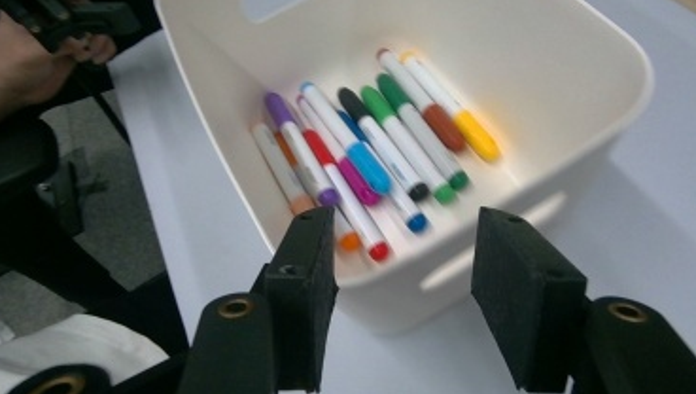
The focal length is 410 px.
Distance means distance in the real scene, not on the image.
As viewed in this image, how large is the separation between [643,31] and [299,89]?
0.31m

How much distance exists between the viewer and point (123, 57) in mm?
491

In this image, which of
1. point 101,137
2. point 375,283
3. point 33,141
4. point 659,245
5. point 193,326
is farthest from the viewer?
point 101,137

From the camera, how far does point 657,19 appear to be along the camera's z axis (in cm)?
35.3

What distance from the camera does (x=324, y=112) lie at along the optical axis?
1.173 ft

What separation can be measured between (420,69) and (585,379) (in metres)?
0.33

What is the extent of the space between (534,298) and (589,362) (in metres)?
0.01

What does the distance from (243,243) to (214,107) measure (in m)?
0.13

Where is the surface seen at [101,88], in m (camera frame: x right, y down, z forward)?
(-0.293, -0.129, 0.503)

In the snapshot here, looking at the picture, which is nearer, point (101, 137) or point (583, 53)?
point (583, 53)

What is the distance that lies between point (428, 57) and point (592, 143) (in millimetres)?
237

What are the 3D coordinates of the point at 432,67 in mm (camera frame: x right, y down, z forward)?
(74, -114, 362)

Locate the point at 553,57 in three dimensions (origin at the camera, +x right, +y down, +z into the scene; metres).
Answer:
(0.113, -0.077, 0.223)

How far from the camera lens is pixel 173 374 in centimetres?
6.4

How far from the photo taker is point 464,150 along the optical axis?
0.33 meters

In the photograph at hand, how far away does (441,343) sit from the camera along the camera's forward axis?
0.27 metres

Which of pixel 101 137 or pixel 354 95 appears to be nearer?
pixel 354 95

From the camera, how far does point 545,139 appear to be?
267 mm

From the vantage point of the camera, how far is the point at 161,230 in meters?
0.36

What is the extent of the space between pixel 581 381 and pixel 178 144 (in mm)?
404

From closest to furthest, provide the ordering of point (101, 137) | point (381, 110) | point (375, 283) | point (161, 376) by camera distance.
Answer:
1. point (161, 376)
2. point (375, 283)
3. point (381, 110)
4. point (101, 137)

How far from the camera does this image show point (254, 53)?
1.128ft

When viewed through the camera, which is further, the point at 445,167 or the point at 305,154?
the point at 305,154
